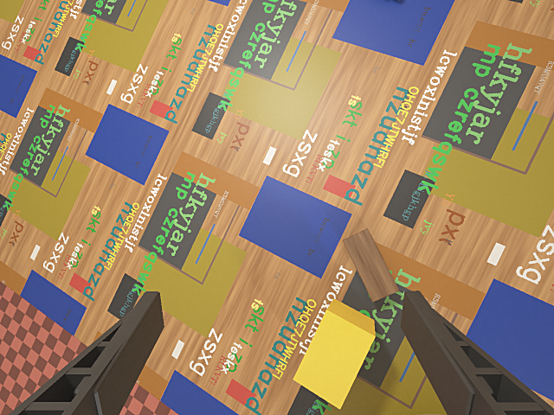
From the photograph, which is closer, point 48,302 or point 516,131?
point 516,131

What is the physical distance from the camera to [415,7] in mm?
259

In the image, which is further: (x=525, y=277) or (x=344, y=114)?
(x=344, y=114)

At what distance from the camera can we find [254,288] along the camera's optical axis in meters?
0.268

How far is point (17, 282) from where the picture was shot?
0.331m

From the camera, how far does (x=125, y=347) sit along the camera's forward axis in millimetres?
85

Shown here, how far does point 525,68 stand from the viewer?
23.5 centimetres

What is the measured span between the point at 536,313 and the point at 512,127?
0.125 metres

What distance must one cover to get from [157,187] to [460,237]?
9.71 inches

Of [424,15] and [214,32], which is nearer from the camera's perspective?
[424,15]

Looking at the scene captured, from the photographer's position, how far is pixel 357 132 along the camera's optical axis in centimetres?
26.0

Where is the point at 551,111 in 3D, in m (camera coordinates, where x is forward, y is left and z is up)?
(0.228, -0.185, 0.065)

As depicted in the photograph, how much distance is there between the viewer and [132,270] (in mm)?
299

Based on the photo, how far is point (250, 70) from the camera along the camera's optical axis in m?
0.289

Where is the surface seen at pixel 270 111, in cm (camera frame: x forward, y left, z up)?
(28.1, 0.5, 7.9)

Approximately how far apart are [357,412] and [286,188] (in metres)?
0.172

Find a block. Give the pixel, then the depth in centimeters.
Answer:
(370, 265), 23.5 centimeters

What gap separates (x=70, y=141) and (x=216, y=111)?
0.514 ft
